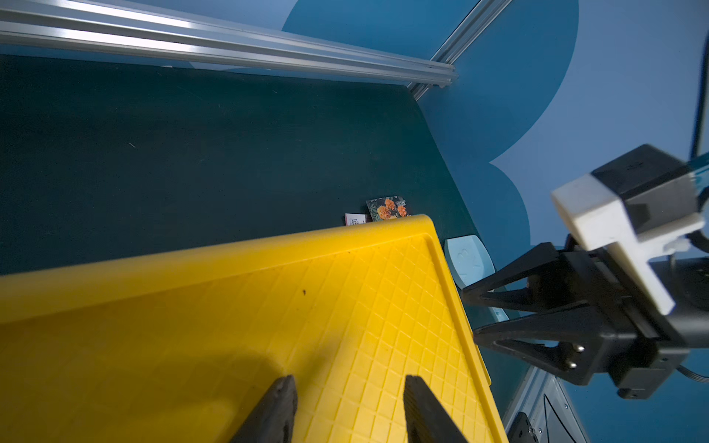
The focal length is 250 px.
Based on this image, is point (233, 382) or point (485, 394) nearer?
point (233, 382)

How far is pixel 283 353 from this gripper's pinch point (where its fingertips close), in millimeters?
28

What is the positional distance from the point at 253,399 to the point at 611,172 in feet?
0.690

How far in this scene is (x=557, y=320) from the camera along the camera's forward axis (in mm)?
168

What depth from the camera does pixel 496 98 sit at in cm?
54.9

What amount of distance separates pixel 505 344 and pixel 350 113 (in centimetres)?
42.0

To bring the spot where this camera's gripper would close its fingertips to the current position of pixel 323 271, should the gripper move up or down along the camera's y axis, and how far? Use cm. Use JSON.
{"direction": "up", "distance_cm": 3.3}

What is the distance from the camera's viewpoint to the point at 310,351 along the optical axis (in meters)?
0.107

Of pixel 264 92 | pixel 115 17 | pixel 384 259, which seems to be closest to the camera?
pixel 384 259

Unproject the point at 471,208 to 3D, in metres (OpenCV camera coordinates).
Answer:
(0.323, -0.064, 0.652)

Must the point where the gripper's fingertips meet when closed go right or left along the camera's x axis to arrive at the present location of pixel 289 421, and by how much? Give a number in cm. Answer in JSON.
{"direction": "left", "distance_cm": 2.0}

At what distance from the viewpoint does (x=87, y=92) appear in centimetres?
26.3

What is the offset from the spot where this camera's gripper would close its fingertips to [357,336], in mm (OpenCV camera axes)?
(4, -5, 25)

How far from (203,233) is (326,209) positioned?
0.168 meters

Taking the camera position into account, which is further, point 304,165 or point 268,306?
point 304,165

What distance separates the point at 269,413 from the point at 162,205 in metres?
0.281

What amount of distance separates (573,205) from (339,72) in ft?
1.290

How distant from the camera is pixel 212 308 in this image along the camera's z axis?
93mm

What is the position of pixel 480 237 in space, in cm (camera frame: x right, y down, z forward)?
(32.1, 0.7, 60.7)

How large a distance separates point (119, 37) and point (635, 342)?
49.0 cm

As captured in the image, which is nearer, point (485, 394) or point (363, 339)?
point (363, 339)

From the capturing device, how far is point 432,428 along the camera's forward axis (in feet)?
0.212

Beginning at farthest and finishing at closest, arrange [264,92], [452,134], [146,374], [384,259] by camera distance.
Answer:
1. [452,134]
2. [264,92]
3. [384,259]
4. [146,374]

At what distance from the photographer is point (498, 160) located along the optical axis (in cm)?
57.9

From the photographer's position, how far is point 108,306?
79mm

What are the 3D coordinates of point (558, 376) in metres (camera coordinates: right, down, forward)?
(0.149, 0.094, 0.175)

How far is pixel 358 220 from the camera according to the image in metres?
0.408
